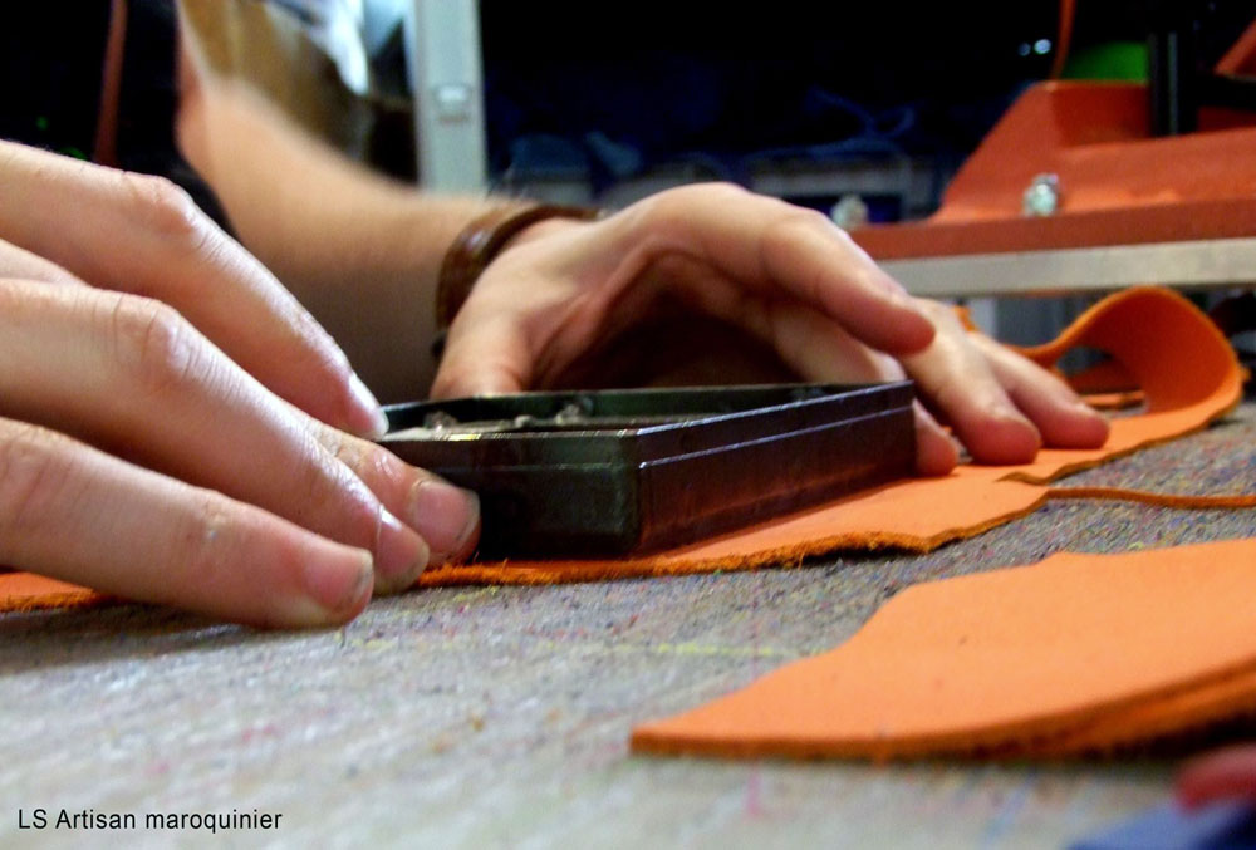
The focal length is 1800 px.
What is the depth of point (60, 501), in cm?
27.5
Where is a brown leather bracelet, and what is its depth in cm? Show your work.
Pixel: (485, 252)
Opposite edges: (432, 345), (555, 204)
Size in the image = √((555 − 432)² + (345 − 204)²) = 187 px
Actual size ≈ 5.2 cm
Depth = focal length × actual size / size in the image = 1800 × 5.2 / 187 = 50.1 cm
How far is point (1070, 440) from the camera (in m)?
0.42
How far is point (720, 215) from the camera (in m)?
0.43
